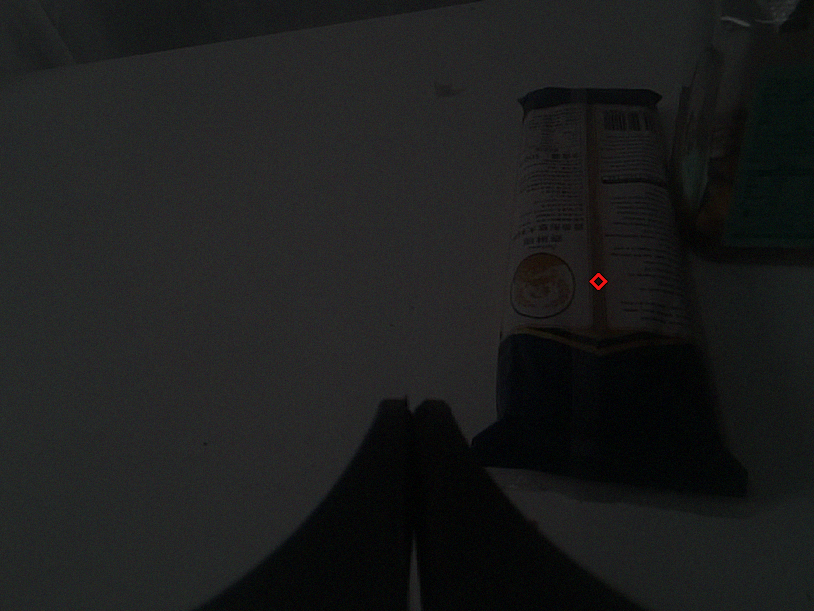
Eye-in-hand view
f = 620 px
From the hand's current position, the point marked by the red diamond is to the right.
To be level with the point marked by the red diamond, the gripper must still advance 16 cm.
